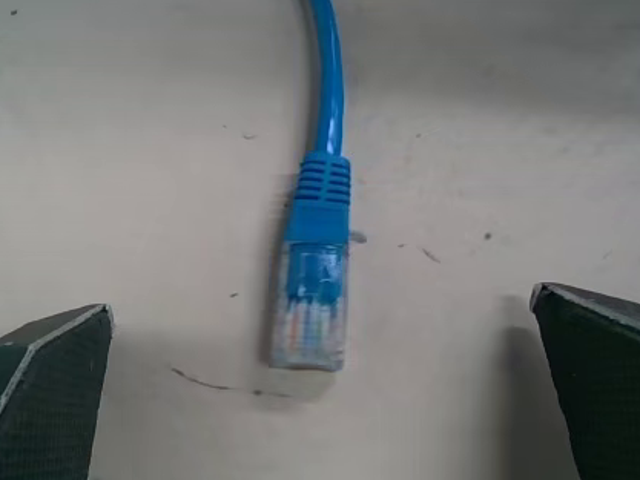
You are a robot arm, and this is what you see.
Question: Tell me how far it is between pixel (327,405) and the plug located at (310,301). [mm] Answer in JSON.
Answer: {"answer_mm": 18}

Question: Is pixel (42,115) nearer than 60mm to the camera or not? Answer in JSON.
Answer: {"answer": false}

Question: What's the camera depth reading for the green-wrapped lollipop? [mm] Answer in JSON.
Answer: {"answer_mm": null}

